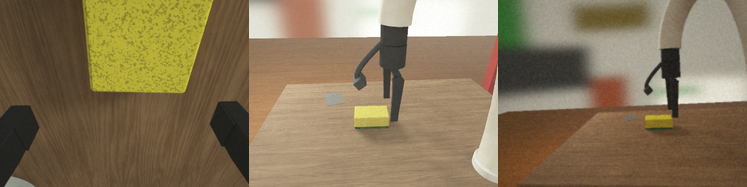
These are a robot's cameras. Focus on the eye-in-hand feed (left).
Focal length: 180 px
Q1. Distance from the sponge at (143,43) to the spot at pixel (45,185)? Roughly is fine. Use a full sentence.
A1. The Euclidean distance from the spot at pixel (45,185) to the sponge at (143,43) measures 27 cm.

Q2. Work out whether the sponge at (143,43) or the spot at pixel (80,145) is the more distant one. Use a full sentence.
A2. Of the sponge at (143,43) and the spot at pixel (80,145), the camera is farther from the spot at pixel (80,145).

Q3. The spot at pixel (225,110) and the spot at pixel (49,159): how much farther off is the second one? Roughly is fine. Use a full sentence.
A3. Compared with the spot at pixel (225,110), the spot at pixel (49,159) is farther from the lens by 13 cm.

Q4. Give the depth of the spot at pixel (154,128) relative to the camera. Roughly is fine. Use a full sentence.
A4. The spot at pixel (154,128) lies at roughly 19 cm from the camera.

Q5. By what amount is the spot at pixel (141,156) deeper than the spot at pixel (237,100)? Roughly is fine. Use a full sentence.
A5. Along the optical axis, the spot at pixel (141,156) is offset behind the spot at pixel (237,100) by 5 cm.

Q6. The spot at pixel (45,185) is how far from the camera? Roughly is fine. Use a full sentence.
A6. The spot at pixel (45,185) sits 26 cm from the camera.

Q7. So how far is the spot at pixel (141,156) from the spot at pixel (154,128)? Roughly is fine. Use a full sentence.
A7. A string stretched from the spot at pixel (141,156) to the spot at pixel (154,128) would measure 5 cm.

